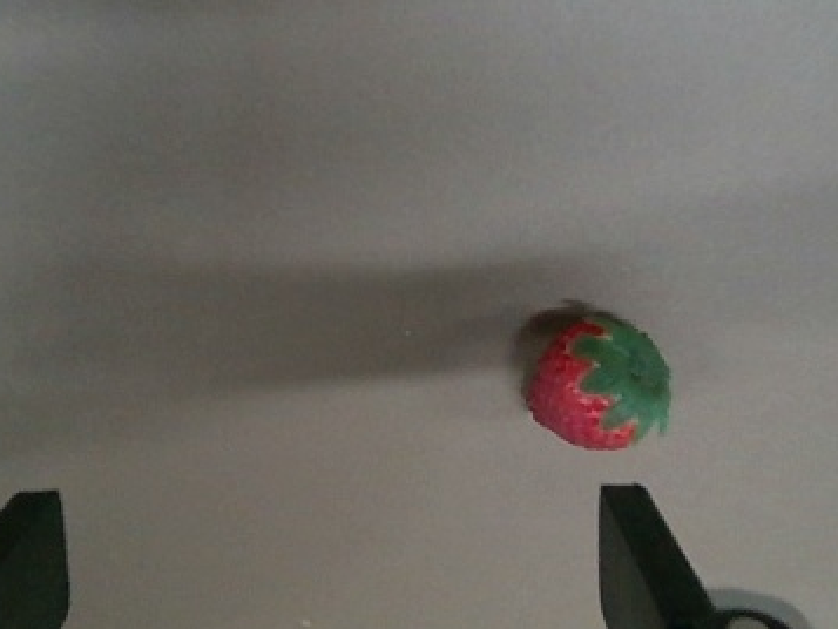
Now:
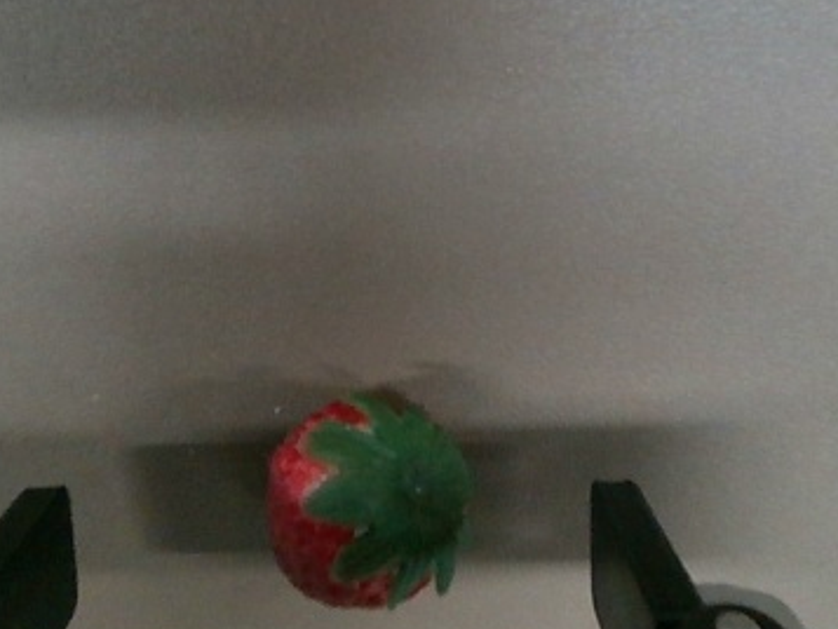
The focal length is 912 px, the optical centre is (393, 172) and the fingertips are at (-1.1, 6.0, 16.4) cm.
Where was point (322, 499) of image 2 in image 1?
[589, 385]
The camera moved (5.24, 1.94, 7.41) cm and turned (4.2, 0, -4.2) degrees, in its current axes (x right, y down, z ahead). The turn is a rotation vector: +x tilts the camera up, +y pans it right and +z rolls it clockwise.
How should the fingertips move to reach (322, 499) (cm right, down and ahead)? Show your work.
Same point in image 1: (589, 385)
Lens distortion: small
Corrected for the turn = (589, 385) rotated by (-4.2, 0, 4.2) degrees = (574, 471)
Shift in x = 574 - 322 = 252 px
Pixels from centre = 574 - 393 = 181 px
Depth = (focal length * move right - pixels from centre * move ahead) / shift = (912 * 5.24 - 181 * 7.41) / 252 = (4778.88 - 1341.21) / 252 = 3437.67 / 252 = 13.6 cm
Right of the camera = (x - centre x) * depth / focal length = (322 - 393) * 13.6 / 912 = -1.1 cm
Down from the camera = (y - centre y) * depth / focal length = (499 - 172) * 13.6 / 912 = 4.9 cm
From the fingertips = (right, down, depth) - fingertips = (-1.1, 4.9, 13.6) - (-1.1, 6.0, 16.4) = (0.0, -1.1, -2.8) cm
Would closing now pinch that exact spot? maybe
